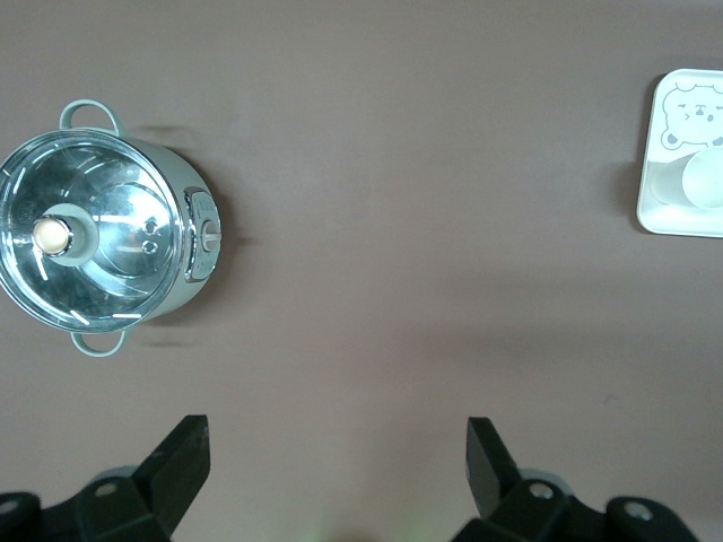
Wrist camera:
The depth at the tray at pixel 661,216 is 61 cm.
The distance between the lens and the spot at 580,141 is 61 cm.
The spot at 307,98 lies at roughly 62 cm from the camera.
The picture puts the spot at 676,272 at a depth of 63 cm.
